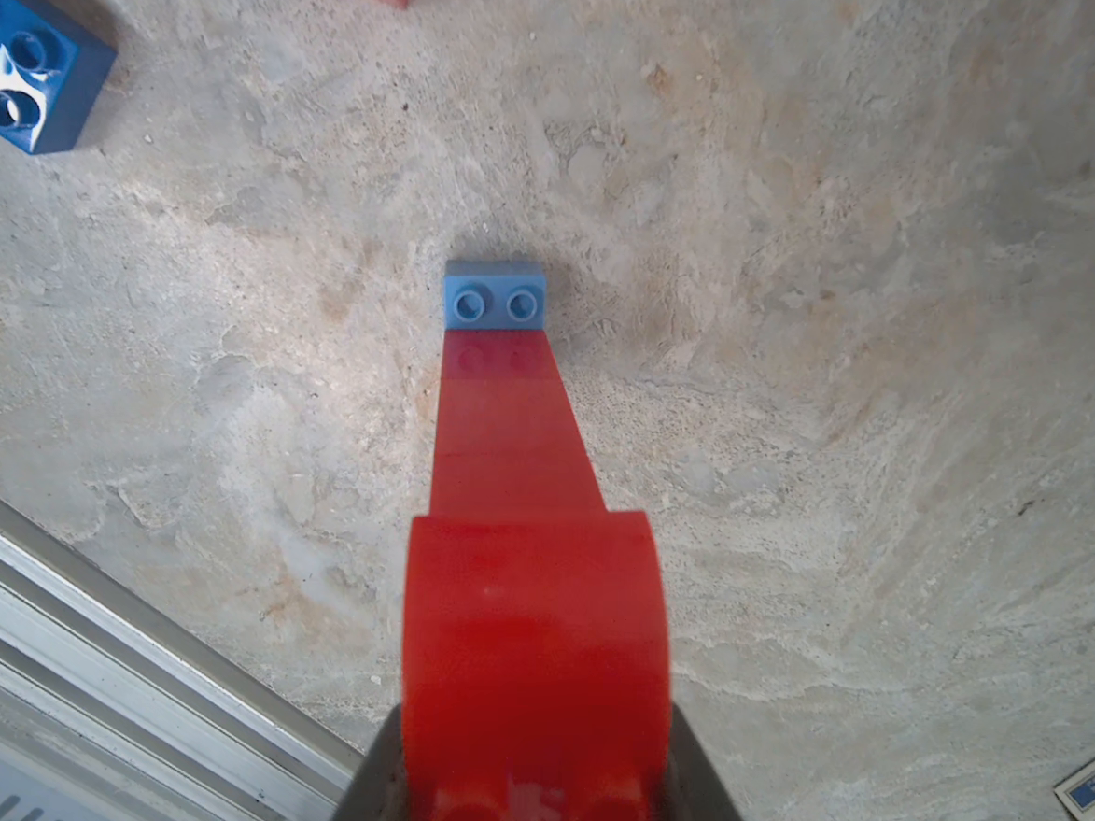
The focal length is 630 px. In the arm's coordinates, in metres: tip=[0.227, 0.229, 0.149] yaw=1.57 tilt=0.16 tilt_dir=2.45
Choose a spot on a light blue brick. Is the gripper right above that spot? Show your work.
Light blue brick: at (495, 300)
Going straight down, the gripper lands at: (498, 381)
Error right in the picture: about -0.002 m
Error up in the picture: about 0.033 m
Picture right, in the arm's axes = (cos(yaw), sin(yaw)) = (cos(1.57), sin(1.57)) = (0.001, 1.000)
Picture up, in the arm's axes = (-sin(yaw), cos(yaw)) = (-1.000, 0.001)
Move = error right * picture right + error up * picture up = -0.002 * (0.001, 1.000) + 0.033 * (-1.000, 0.001) = (-0.033, -0.002) m
New position = tip + move = (0.227, 0.229) + (-0.033, -0.002) = (0.194, 0.227) m
Length of the move = sqrt((-0.033)^2 + (-0.002)^2) = 0.033 m
Lined up (within 0.02 m)? 0.033 >= 0.02, so no
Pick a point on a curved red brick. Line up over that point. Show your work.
Curved red brick: at (534, 624)
Going straight down, the gripper lands at: (498, 381)
Error right in the picture: about -0.002 m
Error up in the picture: about 0.028 m, after correcting for the viewing angle (in raw pixels, the point is below the landing spot)
Picture right, in the arm's axes = (cos(yaw), sin(yaw)) = (cos(1.57), sin(1.57)) = (0.001, 1.000)
Picture up, in the arm's axes = (-sin(yaw), cos(yaw)) = (-1.000, 0.001)
Move = error right * picture right + error up * picture up = -0.002 * (0.001, 1.000) + 0.028 * (-1.000, 0.001) = (-0.028, -0.002) m
New position = tip + move = (0.227, 0.229) + (-0.028, -0.002) = (0.199, 0.227) m
Length of the move = sqrt((-0.028)^2 + (-0.002)^2) = 0.028 m
Lined up already (within 0.02 m)? 0.028 >= 0.02, so no
